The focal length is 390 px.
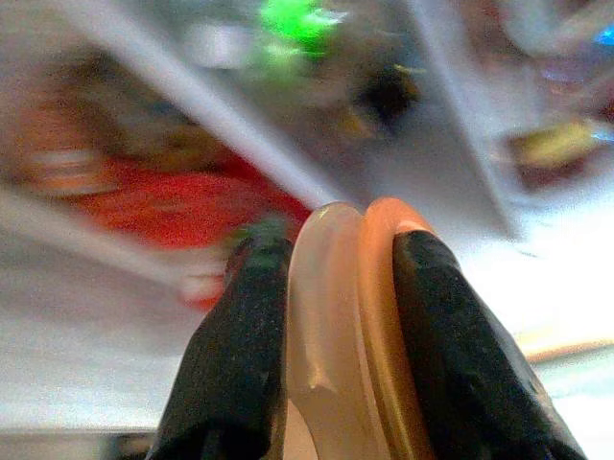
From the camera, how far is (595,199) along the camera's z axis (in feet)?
1.455

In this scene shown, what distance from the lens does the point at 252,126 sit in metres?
0.292

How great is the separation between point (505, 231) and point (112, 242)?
449 millimetres

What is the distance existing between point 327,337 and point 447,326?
21 mm

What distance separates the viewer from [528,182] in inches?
16.61

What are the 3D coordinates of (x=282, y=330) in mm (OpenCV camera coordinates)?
(-4, 17, 64)

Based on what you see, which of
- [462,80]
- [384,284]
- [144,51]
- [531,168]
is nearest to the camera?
[384,284]

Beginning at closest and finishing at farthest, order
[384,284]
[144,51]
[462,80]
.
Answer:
[384,284]
[144,51]
[462,80]

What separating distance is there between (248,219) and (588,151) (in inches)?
14.15

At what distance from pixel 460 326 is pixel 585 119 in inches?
16.76

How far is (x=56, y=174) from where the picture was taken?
0.322 m

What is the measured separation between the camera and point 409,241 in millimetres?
86

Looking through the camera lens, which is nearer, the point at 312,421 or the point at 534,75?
the point at 312,421

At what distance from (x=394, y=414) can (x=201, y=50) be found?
0.255 m

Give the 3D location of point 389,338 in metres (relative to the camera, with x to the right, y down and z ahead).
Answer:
(0.014, 0.020, 0.069)

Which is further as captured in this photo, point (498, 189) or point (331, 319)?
point (498, 189)

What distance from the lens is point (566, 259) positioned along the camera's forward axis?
44.4 cm

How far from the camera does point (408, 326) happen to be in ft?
0.230

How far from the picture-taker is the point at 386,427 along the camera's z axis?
0.061 meters

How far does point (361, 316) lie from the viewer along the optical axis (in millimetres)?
72

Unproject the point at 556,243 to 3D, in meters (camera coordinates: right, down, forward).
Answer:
(0.289, 0.021, 0.452)

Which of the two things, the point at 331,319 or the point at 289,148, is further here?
the point at 289,148

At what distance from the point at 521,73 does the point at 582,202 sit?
254 millimetres
